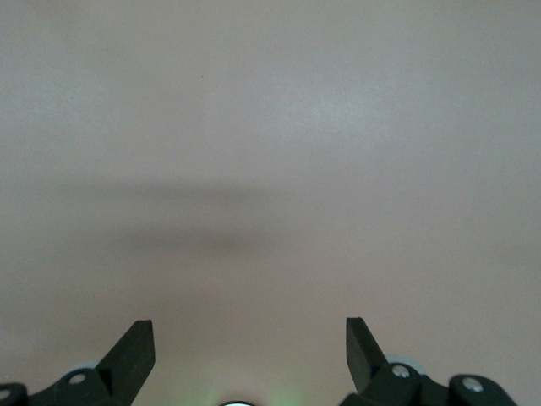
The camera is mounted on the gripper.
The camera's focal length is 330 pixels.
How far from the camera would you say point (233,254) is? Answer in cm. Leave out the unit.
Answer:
64.8
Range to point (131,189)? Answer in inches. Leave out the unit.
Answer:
24.7
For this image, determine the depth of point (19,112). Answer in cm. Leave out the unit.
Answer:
60.1
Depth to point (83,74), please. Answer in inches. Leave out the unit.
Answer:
23.1
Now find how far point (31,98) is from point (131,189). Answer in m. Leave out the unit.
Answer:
0.241
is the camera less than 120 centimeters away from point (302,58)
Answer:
Yes.
